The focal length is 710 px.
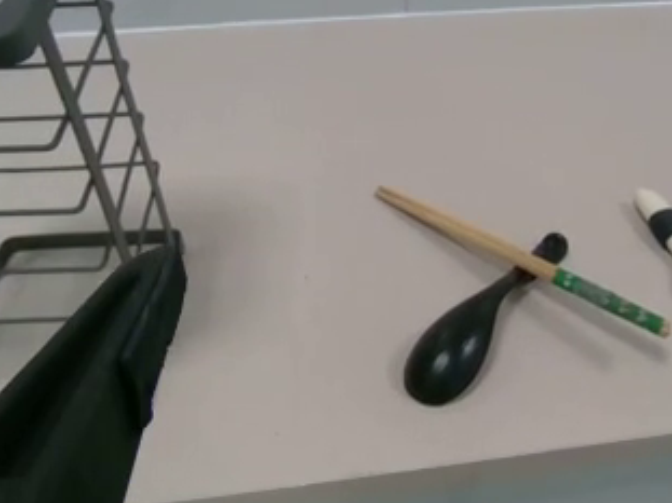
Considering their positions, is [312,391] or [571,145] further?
[571,145]

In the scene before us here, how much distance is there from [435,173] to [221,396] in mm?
261

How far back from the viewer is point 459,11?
0.848m

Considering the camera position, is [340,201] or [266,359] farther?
[340,201]

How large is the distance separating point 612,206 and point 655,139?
117 millimetres

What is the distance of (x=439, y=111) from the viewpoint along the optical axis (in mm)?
646

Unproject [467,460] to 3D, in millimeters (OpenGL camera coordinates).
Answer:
(65, -104, -344)

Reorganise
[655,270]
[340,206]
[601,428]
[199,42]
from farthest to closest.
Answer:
[199,42] → [340,206] → [655,270] → [601,428]

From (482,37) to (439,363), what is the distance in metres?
0.515

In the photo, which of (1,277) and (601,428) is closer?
(601,428)

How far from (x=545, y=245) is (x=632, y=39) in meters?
0.419

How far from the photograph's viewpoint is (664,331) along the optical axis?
1.201 ft

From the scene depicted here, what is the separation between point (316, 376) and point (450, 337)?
0.255ft

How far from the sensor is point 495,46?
0.760 m

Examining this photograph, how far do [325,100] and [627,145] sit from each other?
0.273 m

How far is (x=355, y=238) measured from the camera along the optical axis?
1.636ft

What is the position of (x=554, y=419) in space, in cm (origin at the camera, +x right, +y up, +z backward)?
(11.4, -8.8, -36.0)

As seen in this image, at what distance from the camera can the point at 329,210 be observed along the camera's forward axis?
0.528 metres

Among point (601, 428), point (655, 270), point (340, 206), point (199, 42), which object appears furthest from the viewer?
point (199, 42)

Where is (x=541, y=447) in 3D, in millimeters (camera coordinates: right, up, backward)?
(103, -99, -346)

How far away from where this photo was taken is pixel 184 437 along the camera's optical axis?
368 millimetres

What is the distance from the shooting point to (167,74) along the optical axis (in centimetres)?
73.6

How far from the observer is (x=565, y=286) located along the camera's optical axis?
0.410 m
